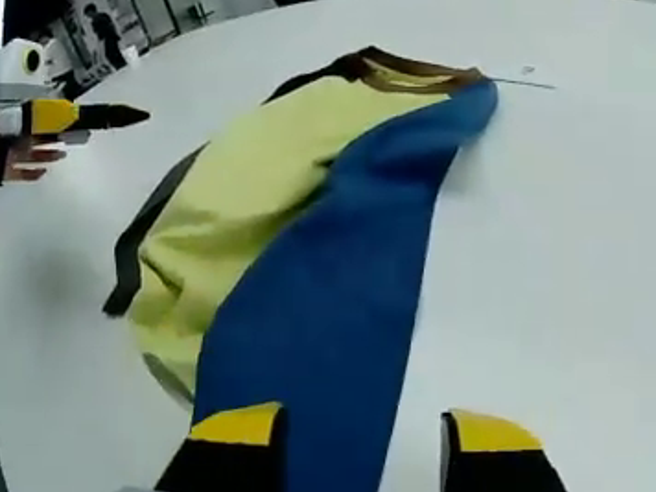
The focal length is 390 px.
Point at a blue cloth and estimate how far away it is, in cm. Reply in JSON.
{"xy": [312, 332], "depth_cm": 17.5}
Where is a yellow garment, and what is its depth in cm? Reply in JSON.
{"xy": [251, 181], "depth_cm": 26.4}
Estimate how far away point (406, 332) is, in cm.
17.8
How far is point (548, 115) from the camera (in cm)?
29.4
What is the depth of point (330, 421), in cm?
14.8
